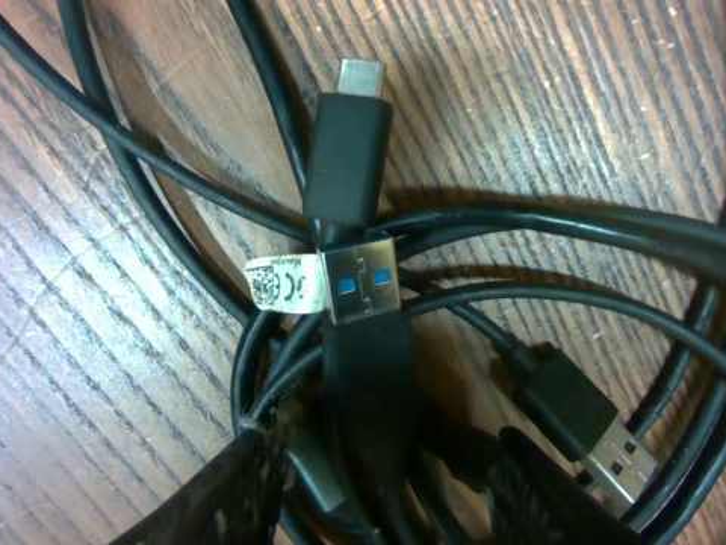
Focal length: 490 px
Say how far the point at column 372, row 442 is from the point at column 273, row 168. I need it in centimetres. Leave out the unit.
5.9
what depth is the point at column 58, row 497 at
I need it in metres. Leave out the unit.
0.125
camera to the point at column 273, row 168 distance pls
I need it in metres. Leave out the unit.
0.105
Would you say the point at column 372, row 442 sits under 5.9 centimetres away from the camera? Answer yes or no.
no
